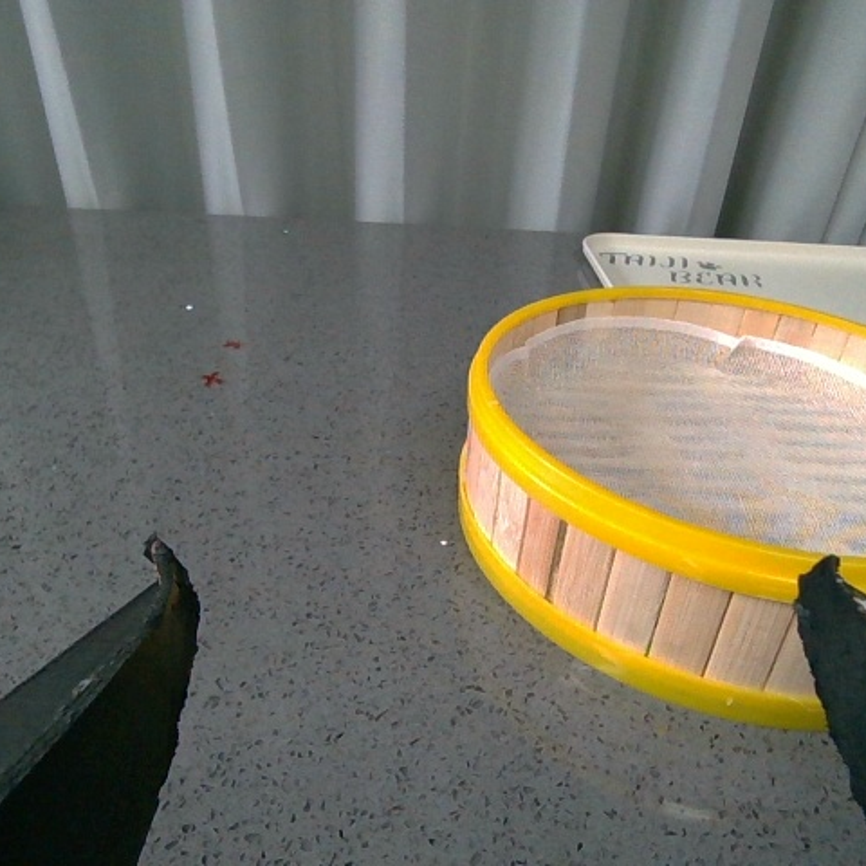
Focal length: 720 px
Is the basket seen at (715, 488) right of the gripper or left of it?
Right.
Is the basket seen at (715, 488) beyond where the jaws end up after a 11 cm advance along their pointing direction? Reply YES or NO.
YES.
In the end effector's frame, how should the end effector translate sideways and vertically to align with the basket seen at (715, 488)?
Right by 10.8 cm / down by 9.1 cm.
